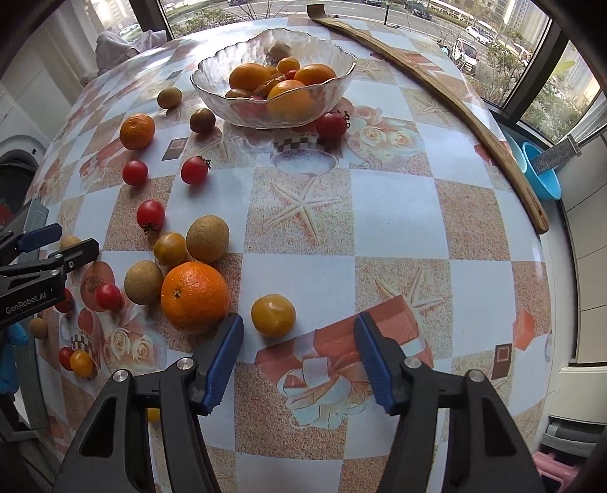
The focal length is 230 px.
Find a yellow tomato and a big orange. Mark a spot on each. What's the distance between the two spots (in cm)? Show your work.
Yellow tomato: pixel (273, 310), depth ≈ 11.1 cm
Big orange: pixel (195, 291), depth ≈ 10.1 cm
Offset in the image plane ≈ 3.7 cm
Depth offset = 11.1 - 10.1 = 1.0 cm
Total distance = sqrt(offset in the image plane^2 + depth offset^2) = sqrt(3.7^2 + 1.0^2) = 3.8 cm
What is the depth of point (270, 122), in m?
0.140
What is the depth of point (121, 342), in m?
0.124
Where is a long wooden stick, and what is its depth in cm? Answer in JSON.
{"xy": [436, 91], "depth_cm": 16.3}
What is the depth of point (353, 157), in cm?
15.3
